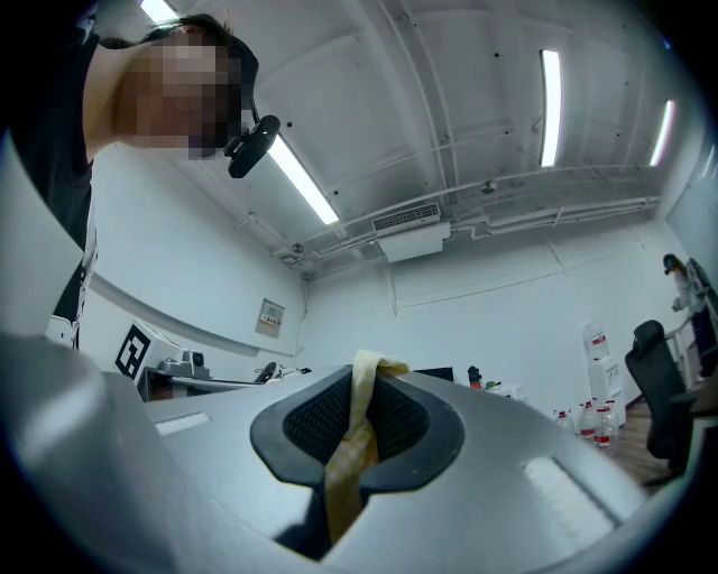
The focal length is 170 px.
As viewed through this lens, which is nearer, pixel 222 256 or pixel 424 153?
pixel 424 153

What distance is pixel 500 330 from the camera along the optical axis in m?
1.741

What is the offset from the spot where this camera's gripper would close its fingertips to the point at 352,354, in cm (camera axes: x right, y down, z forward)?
(-12.5, 99.2, 231.8)

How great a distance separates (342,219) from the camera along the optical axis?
259.2 cm

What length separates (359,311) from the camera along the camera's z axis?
2.722m

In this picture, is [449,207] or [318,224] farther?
[318,224]

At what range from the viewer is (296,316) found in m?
3.062

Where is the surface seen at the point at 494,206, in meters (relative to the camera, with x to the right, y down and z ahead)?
(2.049, -1.211, 2.101)

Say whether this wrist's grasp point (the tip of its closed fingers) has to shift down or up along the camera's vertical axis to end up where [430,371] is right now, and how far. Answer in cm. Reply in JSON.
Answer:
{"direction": "down", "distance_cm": 78.4}

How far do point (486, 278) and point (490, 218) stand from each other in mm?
837

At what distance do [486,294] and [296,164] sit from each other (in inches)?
106.65

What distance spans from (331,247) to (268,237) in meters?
1.089

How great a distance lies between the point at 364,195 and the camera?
229.9 centimetres

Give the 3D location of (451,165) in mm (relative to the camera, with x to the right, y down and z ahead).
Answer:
(1178, -1573, 1807)

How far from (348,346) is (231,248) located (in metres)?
2.299

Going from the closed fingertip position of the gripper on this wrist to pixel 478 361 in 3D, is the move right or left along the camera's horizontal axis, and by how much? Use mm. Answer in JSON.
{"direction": "right", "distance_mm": 1412}

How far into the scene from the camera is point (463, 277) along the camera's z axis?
7.389 feet

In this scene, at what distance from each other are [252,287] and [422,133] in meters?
3.085

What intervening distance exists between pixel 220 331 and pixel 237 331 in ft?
0.803

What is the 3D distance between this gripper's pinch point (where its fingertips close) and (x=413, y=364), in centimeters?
226.0

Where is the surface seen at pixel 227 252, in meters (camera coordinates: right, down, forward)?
(-1.924, -0.461, 2.040)

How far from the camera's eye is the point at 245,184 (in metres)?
1.886

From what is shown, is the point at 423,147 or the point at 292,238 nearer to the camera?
the point at 423,147

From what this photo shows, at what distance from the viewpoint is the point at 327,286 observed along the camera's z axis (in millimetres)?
3267

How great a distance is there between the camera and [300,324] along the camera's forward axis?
309.9cm

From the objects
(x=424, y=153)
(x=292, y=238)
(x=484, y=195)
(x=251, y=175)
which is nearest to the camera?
(x=424, y=153)

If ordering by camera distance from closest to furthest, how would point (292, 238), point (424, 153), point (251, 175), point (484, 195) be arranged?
point (424, 153) < point (251, 175) < point (484, 195) < point (292, 238)
